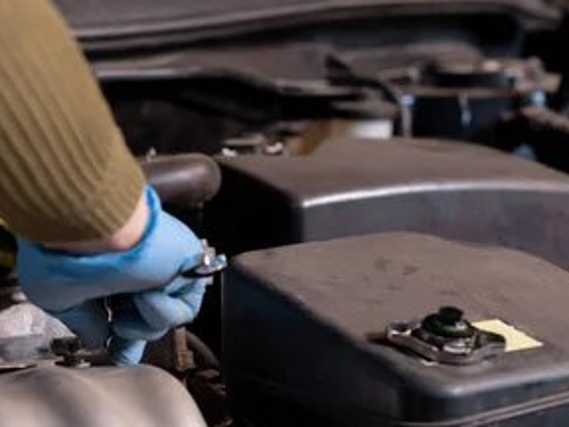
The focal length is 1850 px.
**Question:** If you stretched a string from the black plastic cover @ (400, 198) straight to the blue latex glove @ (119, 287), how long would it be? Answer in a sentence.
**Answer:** The black plastic cover @ (400, 198) and the blue latex glove @ (119, 287) are 0.29m apart.

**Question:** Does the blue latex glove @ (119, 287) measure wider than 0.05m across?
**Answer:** yes

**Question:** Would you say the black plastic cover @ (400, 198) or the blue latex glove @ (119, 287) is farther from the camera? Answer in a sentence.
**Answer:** From the camera's viewpoint, the farther of the black plastic cover @ (400, 198) and the blue latex glove @ (119, 287) is the black plastic cover.

